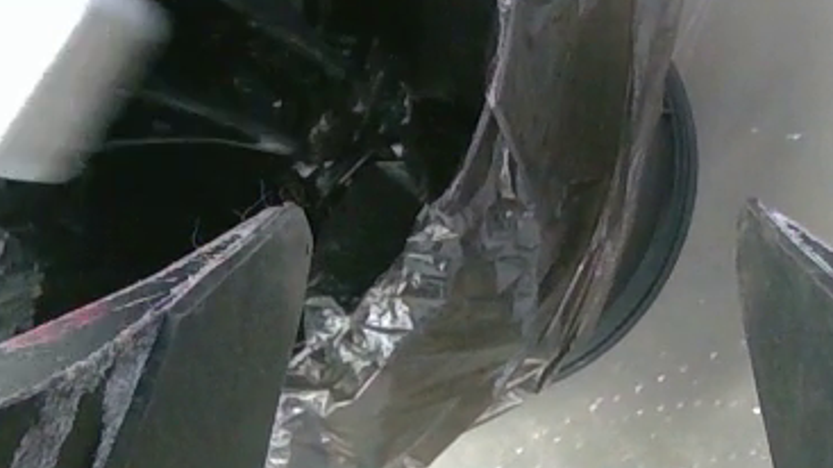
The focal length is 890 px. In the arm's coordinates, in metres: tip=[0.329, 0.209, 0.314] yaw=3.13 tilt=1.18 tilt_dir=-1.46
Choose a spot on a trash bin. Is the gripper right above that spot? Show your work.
Trash bin: at (509, 189)
Where the gripper would land: (693, 320)
Gap right in the image: about -0.019 m
Gap up in the image: about 0.018 m
Image right, in the arm's axes = (cos(yaw), sin(yaw)) = (cos(3.13), sin(3.13)) = (-1.000, 0.012)
Image up, in the arm's axes = (-sin(yaw), cos(yaw)) = (-0.012, -1.000)
Move = gap right * image right + gap up * image up = -0.019 * (-1.000, 0.012) + 0.018 * (-0.012, -1.000) = (0.019, -0.018) m
New position = tip + move = (0.329, 0.209) + (0.019, -0.018) = (0.348, 0.191) m
Distance to move = sqrt(0.019^2 + (-0.018)^2) = 0.026 m
Lined up (within 0.02 m)? 0.026 >= 0.02, so no
